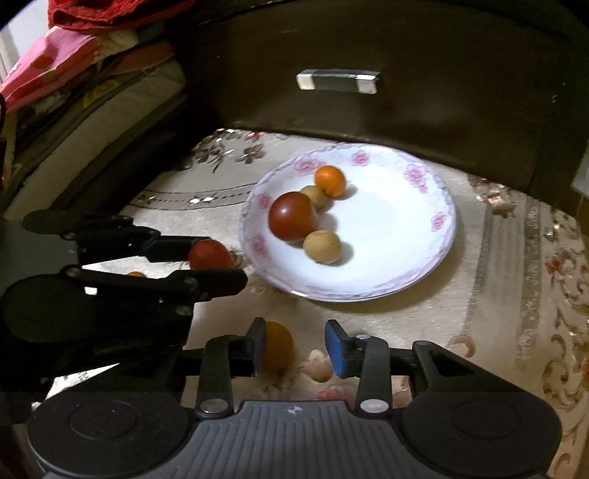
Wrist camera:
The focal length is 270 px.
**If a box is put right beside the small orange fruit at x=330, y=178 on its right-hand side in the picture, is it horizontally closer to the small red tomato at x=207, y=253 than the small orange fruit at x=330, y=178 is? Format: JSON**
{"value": "no"}

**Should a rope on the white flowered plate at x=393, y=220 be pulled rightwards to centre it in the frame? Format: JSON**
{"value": "no"}

